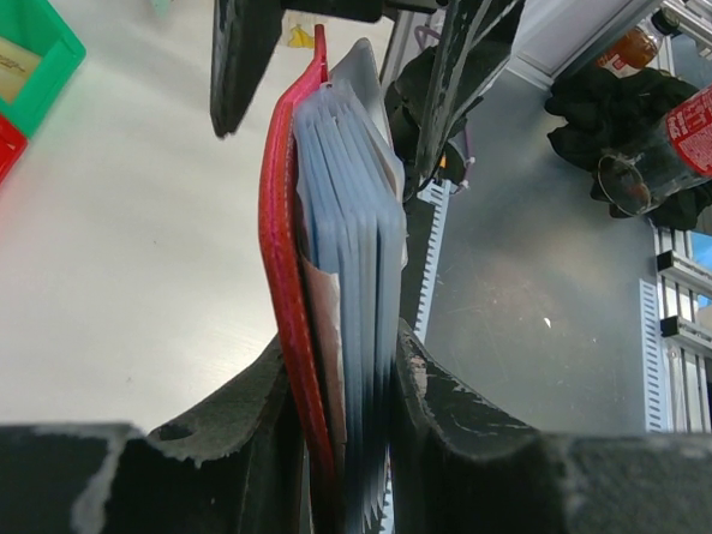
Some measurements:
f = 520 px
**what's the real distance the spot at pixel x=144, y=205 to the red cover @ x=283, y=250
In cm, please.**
About 48.0 cm.

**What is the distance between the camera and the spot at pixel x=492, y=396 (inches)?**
Roughly 23.3 in.

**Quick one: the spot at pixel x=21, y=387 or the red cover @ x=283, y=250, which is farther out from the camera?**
That would be the spot at pixel x=21, y=387.

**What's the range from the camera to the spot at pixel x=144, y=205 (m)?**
About 0.512 m from the camera.

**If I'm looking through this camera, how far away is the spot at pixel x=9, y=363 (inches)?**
Close to 16.5 in.

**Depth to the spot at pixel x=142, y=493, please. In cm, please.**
About 3.9 cm.

